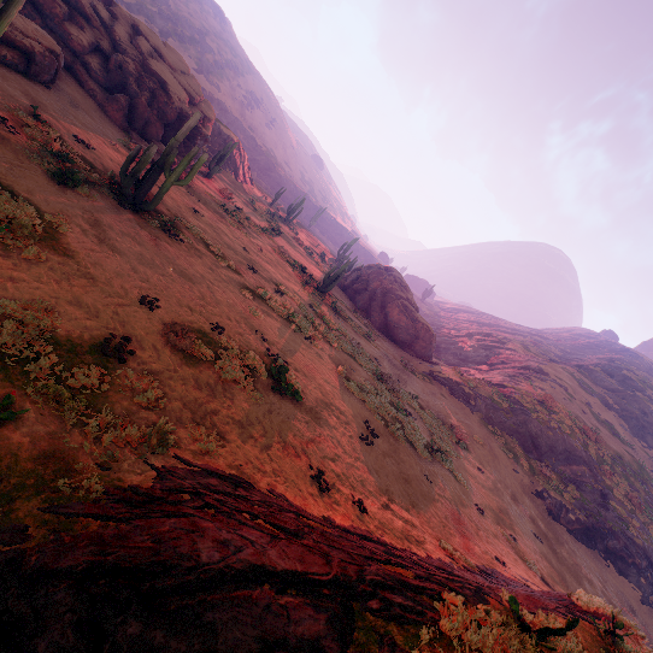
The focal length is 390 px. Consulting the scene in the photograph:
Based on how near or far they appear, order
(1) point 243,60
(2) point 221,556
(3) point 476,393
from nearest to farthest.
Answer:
1. (2) point 221,556
2. (3) point 476,393
3. (1) point 243,60

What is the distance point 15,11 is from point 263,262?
13.2 m

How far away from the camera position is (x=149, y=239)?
12.4 metres

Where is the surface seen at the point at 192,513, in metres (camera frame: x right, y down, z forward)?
(-1.48, 2.07, 4.41)

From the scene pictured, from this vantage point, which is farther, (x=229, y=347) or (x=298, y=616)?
(x=229, y=347)

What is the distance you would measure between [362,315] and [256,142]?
47.7 metres

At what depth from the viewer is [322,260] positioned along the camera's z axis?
43114 millimetres

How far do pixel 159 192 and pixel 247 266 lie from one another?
5702 mm

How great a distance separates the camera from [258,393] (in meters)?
9.83

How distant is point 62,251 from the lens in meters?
8.40

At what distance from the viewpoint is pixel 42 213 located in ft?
29.3

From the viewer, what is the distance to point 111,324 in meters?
7.71

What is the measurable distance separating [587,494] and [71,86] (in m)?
41.0

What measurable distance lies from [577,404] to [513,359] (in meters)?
8.76

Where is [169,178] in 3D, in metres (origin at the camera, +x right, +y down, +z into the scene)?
(-5.42, -5.14, 13.27)

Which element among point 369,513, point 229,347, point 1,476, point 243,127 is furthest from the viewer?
point 243,127

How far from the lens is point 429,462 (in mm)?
16119

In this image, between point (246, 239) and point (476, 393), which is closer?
point (246, 239)

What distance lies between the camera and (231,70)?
7049cm

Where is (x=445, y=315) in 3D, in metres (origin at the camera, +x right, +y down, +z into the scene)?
(22.59, -2.33, 72.45)

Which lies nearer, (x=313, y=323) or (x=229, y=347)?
(x=229, y=347)

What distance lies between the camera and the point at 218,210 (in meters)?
23.2

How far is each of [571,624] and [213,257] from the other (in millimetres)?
14937
